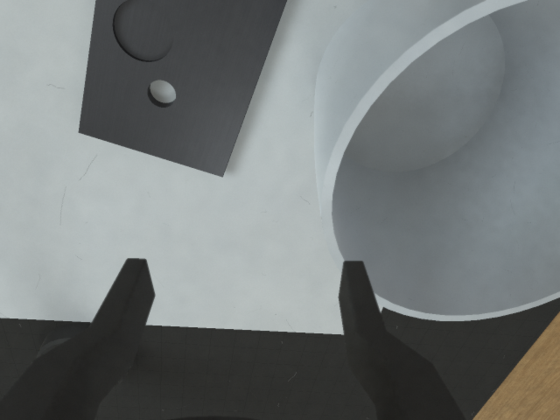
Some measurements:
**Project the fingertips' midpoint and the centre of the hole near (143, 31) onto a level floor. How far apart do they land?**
7.6 cm

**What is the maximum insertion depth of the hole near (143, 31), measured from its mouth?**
0.4 cm

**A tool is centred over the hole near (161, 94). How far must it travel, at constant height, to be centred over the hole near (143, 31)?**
4.0 cm

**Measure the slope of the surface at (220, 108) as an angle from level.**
0°

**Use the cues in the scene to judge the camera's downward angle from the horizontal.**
55°

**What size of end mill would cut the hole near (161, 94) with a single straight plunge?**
1.9 cm

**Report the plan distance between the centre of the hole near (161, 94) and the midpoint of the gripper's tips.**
6.0 cm

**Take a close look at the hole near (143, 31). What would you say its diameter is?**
3.7 cm

